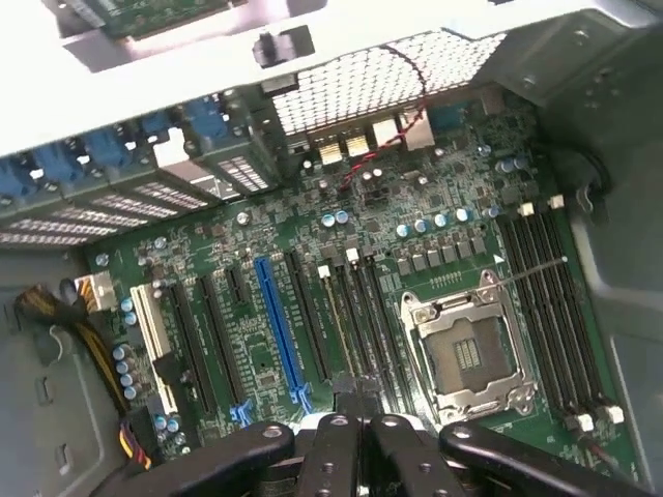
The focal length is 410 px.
Okay, the empty silver processor socket @ (468,357) versus the point at (253,128): which one's closer to the camera? Answer: point at (253,128)
How far away does the point at (242,218) sit from the point where this was shot (centimetres)? Number only. Answer: 27.5
Does the camera see the point at (64,159) from a shorter distance than the point at (560,182)? Reply YES or NO. Answer: YES.
Which is closer to where the photo was taken from, the point at (196,177) or the point at (47,199)? Answer: point at (47,199)
